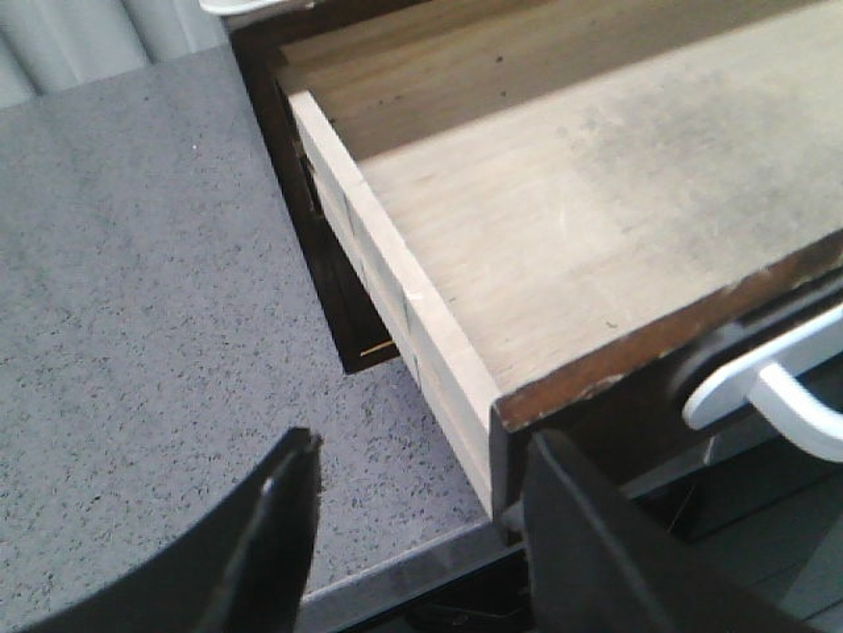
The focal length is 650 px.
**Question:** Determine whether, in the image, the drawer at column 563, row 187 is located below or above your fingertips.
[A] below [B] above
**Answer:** [B]

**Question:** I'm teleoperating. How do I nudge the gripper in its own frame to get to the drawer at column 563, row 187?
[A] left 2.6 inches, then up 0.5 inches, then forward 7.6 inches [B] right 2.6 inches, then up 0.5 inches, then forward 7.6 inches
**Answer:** [B]

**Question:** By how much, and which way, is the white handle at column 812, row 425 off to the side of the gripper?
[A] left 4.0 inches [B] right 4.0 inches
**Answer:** [B]

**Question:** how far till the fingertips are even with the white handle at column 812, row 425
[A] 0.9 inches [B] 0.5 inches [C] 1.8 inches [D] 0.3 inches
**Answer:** [C]

